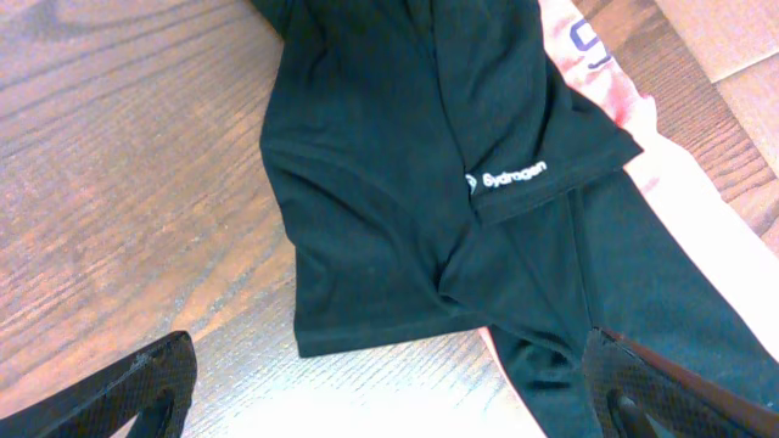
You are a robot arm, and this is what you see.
sideways alignment to the small white logo at pixel (471, 183) = 64 millimetres to the right
depth to the small white logo at pixel (471, 183) = 303 millimetres
